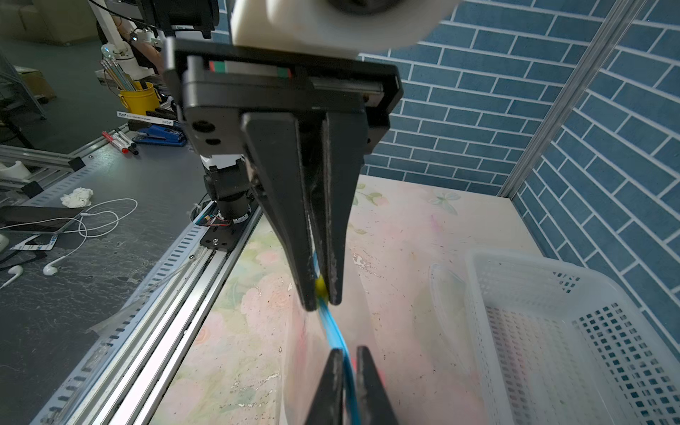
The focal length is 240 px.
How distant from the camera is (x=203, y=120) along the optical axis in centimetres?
8.2

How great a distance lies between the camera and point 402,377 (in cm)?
37.9

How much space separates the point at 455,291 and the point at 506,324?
0.326 ft

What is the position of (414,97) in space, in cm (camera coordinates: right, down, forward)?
(18.7, -31.6, 64.9)

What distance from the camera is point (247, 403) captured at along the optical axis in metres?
0.336

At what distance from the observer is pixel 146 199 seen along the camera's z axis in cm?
58.7

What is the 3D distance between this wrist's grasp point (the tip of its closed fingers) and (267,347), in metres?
0.350

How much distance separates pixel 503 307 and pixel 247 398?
47.7 cm

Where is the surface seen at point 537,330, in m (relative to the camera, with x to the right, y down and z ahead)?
(0.361, 0.191, 0.451)

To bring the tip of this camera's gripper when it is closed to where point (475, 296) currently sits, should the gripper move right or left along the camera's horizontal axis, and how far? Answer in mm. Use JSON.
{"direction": "right", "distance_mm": 204}

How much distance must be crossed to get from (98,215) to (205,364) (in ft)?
1.446

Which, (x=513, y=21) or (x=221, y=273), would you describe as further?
(x=513, y=21)

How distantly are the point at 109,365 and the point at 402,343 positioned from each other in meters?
0.448

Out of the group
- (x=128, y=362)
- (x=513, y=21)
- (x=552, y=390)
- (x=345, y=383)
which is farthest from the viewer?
(x=513, y=21)

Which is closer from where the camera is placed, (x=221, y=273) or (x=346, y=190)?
(x=346, y=190)

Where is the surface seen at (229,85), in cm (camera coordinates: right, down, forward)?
(-3.9, -4.3, 8.0)

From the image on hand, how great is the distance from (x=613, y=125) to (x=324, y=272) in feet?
2.378

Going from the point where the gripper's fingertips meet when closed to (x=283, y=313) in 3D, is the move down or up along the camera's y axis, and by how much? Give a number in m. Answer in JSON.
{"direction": "down", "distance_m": 0.103}

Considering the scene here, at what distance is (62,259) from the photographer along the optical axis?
18.00 inches

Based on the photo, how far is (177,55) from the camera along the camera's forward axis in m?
0.079

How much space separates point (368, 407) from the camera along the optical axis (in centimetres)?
6.5

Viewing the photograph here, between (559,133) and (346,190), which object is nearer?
(346,190)

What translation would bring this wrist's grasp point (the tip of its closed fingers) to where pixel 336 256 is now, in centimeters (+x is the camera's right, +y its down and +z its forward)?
(-0.3, -3.6, 1.0)

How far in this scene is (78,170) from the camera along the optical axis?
2.093 feet

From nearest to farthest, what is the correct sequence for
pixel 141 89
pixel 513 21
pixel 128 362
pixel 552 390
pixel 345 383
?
pixel 345 383
pixel 128 362
pixel 552 390
pixel 513 21
pixel 141 89

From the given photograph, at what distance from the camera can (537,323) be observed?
1.515 ft

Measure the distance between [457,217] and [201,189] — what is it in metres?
0.694
